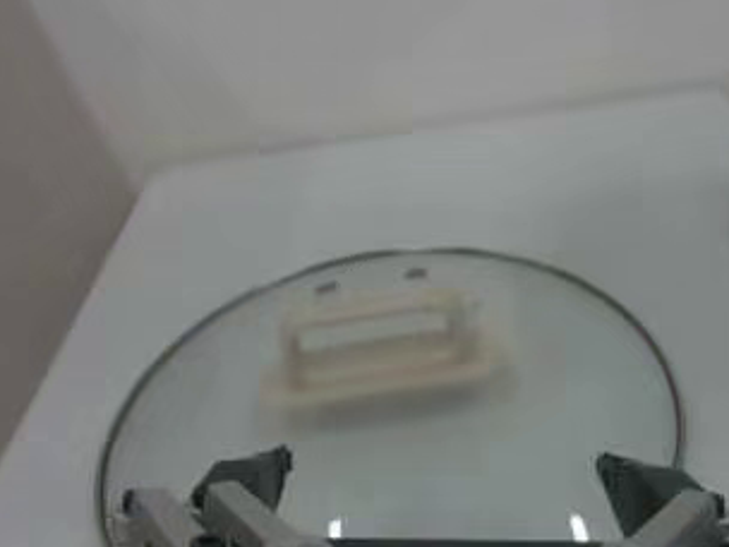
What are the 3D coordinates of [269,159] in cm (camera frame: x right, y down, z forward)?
(-7.8, -9.6, 67.1)

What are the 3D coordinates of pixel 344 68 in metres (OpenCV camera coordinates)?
(-0.015, -0.169, 0.653)

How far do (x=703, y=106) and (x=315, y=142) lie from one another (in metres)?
0.322

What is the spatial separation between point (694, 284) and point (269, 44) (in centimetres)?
38.7

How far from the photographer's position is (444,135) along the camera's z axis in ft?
2.144

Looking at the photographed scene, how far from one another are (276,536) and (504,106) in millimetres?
558

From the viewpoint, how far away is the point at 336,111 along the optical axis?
674 millimetres

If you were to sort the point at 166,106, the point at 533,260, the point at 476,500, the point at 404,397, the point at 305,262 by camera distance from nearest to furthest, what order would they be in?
1. the point at 476,500
2. the point at 404,397
3. the point at 533,260
4. the point at 305,262
5. the point at 166,106

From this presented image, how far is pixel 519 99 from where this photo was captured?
2.165 ft

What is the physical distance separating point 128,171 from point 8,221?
0.128 metres

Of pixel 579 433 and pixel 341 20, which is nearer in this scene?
pixel 579 433

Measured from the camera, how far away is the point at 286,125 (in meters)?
0.683

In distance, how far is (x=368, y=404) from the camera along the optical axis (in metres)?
0.398

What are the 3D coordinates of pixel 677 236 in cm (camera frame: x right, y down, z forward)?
(19.5, -2.3, 47.7)

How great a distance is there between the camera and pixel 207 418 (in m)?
0.412

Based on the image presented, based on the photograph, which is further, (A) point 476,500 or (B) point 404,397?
(B) point 404,397

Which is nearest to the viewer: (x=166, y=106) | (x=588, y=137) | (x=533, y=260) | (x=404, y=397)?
(x=404, y=397)

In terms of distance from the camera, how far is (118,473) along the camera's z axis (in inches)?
15.39

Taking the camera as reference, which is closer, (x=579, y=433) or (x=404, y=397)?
(x=579, y=433)

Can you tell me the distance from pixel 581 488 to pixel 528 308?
128mm

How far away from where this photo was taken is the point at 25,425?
0.438 meters

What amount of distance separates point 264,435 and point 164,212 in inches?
11.10

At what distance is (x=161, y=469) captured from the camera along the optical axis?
389 mm
